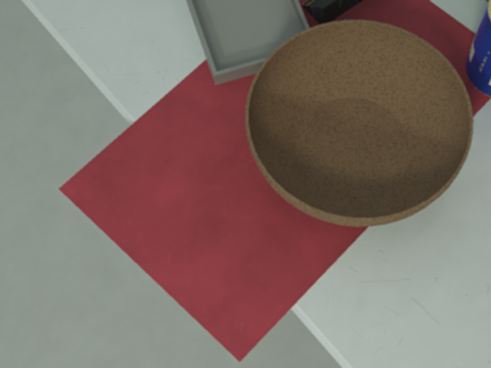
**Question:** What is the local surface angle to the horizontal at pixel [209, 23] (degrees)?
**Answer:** 0

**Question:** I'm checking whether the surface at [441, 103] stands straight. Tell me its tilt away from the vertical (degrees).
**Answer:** 34

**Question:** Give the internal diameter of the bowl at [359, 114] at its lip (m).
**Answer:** 0.206

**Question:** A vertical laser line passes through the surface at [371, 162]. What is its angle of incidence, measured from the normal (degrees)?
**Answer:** 0

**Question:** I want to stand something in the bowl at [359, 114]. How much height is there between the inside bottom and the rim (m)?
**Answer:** 0.069

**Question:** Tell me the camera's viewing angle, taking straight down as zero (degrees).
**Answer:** 24

